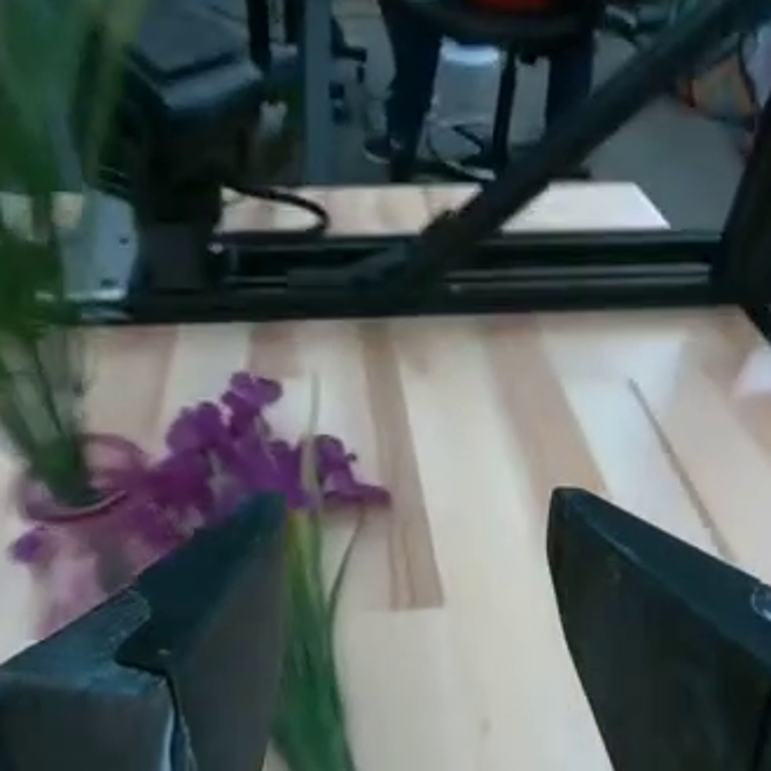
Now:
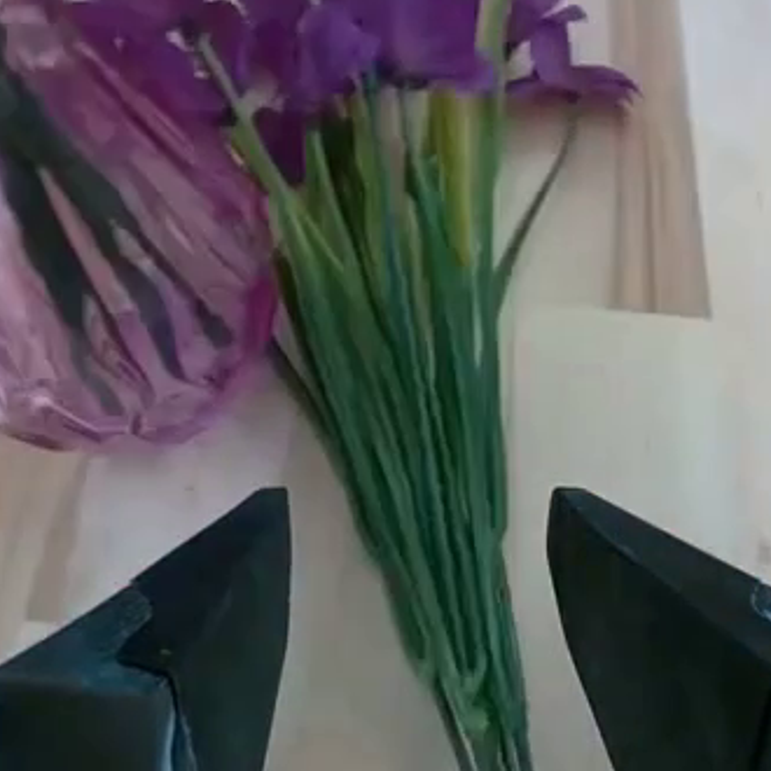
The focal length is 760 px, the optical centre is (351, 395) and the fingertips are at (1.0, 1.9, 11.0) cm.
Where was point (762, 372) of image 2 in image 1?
[474, 633]
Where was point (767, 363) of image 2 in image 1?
[475, 628]
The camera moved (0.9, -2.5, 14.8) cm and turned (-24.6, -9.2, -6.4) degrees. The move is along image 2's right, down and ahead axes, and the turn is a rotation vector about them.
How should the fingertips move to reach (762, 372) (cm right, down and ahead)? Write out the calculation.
In image 1: (474, 633)
Lens distortion: small
Without the rotation = (474, 633) rotated by (24.6, 9.2, 6.4) degrees = (588, 320)
Shift in x = 588 − 762 = -174 px
Pixels from centre = 588 − 351 = 237 px
Depth = (focal length × move right − pixels from centre × move ahead) ÷ shift = (760 × 0.9 − 237 × 14.8) ÷ (-174) = (684 − 3507.6) ÷ (-174) = -2823.6 ÷ (-174) = 16.2 cm
Right of the camera = (x − centre x) × depth ÷ focal length = (762 − 351) × 16.2 ÷ 760 = 8.8 cm
Down from the camera = (y − centre y) × depth ÷ focal length = (372 − 395) × 16.2 ÷ 760 = -0.5 cm
Offset = (right, down, depth) − fingertips = (8.8, -0.5, 16.2) − (1.0, 1.9, 11.0) = (7.8, -2.4, 5.2) cm
Is that point where the fingertips would close? no
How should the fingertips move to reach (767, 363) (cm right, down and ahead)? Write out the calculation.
In image 1: (475, 628)
Lens distortion: small
Without the rotation = (475, 628) rotated by (24.6, 9.2, 6.4) degrees = (590, 316)
Shift in x = 590 − 767 = -177 px
Pixels from centre = 590 − 351 = 239 px
Depth = (focal length × move right − pixels from centre × move ahead) ÷ shift = (760 × 0.9 − 239 × 14.8) ÷ (-177) = (684 − 3537.2) ÷ (-177) = -2853.2 ÷ (-177) = 16.1 cm
Right of the camera = (x − centre x) × depth ÷ focal length = (767 − 351) × 16.1 ÷ 760 = 8.8 cm
Down from the camera = (y − centre y) × depth ÷ focal length = (363 − 395) × 16.1 ÷ 760 = -0.7 cm
Offset = (right, down, depth) − fingertips = (8.8, -0.7, 16.1) − (1.0, 1.9, 11.0) = (7.8, -2.6, 5.1) cm
Is that point where the fingertips would close? no
